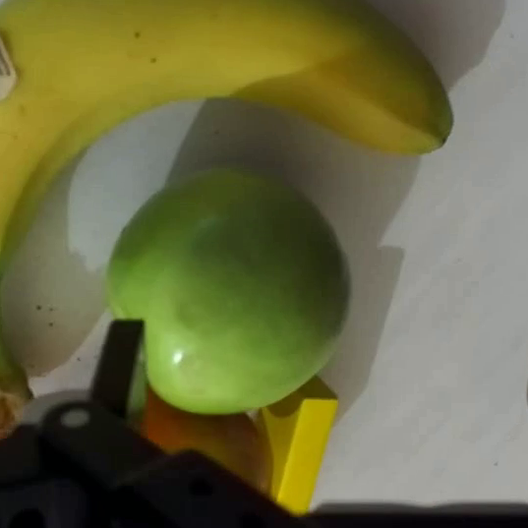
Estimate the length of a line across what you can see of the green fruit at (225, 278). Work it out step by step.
Real size ≈ 6.9 cm
Edges: (173, 185), (290, 393)
Size in the image = √((290 - 173)² + (393 - 185)²) = 239 px
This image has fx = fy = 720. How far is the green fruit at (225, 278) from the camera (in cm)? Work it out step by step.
Distance = focal length · real size / size in the image = 720 · 6.9 / 239 = 20.8 cm
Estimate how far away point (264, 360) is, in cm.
19.9
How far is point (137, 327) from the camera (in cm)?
15.1
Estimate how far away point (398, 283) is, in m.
0.282
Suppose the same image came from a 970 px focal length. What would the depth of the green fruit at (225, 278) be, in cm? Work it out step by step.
Distance = focal length · real size / size in the image = 970 · 6.9 / 239 = 28.0 cm
